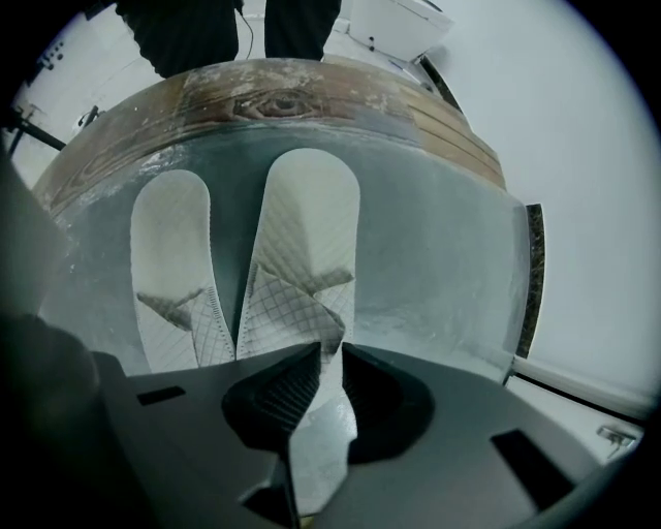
Query: how about pixel <241, 186>, is it farther than 3 in from the camera
Result: Yes.
Query: How much distance separates the camera from the held slipper at <310, 227>? Give it in inches.
Result: ~5.7 in.
Query: In this picture, how far from the camera is the grey floor at <434, 248>? Give it in inches.
Result: ~7.6 in.
Query: whats closer to the camera pixel <342, 254> or pixel <284, 318>
Result: Pixel <284, 318>.
Query: Say how much deeper pixel <443, 298> sits than pixel <358, 146>. Give it in inches.
Result: ~2.2 in.
Query: In this photo, does pixel <350, 225> lie less than 2 in from the point the shot was taken from?
Result: No.
